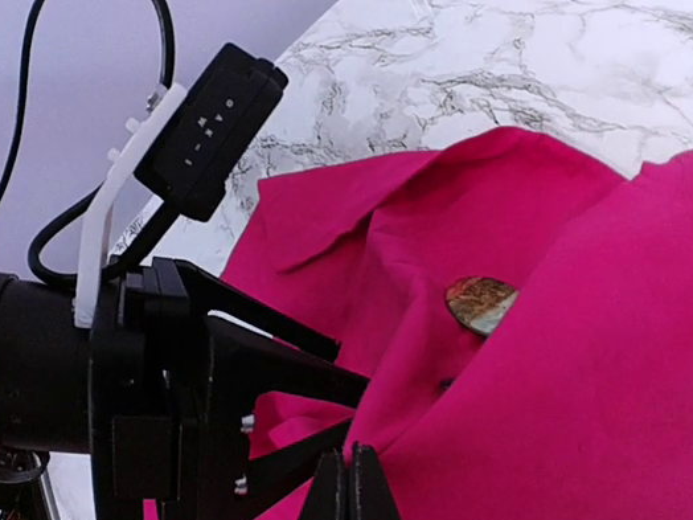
Estimate the distance that separates the point at (647,95) and the point at (90,417).
[a] 0.315m
[b] 0.492m
=> [a] 0.315m
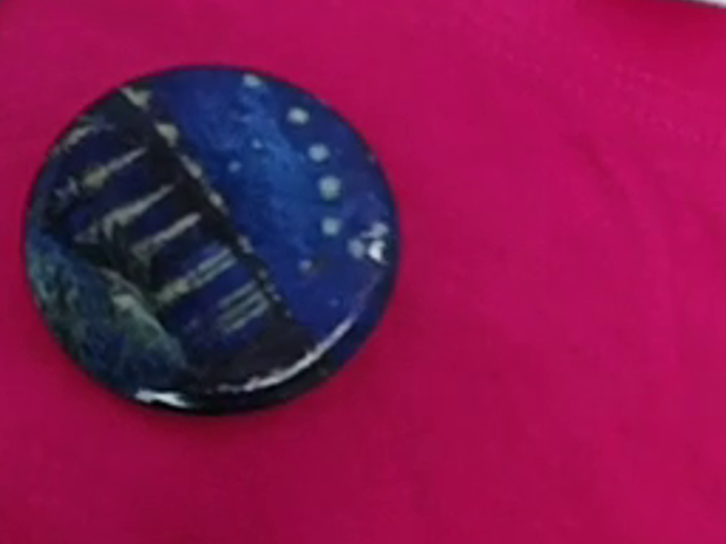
Estimate the distance that separates the point at (109,24) and the point at (682,77).
[a] 0.047m
[b] 0.028m
[c] 0.079m
[d] 0.134m
=> [c] 0.079m
